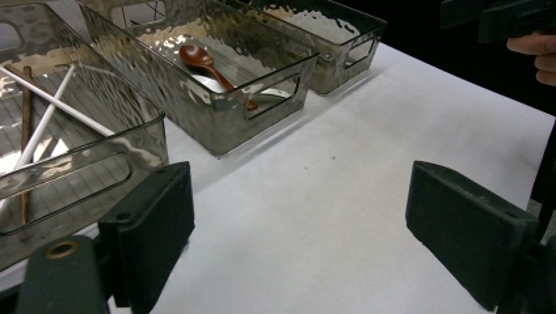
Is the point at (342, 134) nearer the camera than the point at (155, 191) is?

no

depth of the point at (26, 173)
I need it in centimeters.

16.0 centimeters

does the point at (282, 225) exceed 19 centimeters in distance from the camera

yes

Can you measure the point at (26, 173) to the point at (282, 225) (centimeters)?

17.7 centimeters

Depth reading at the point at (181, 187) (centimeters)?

8.9 centimeters

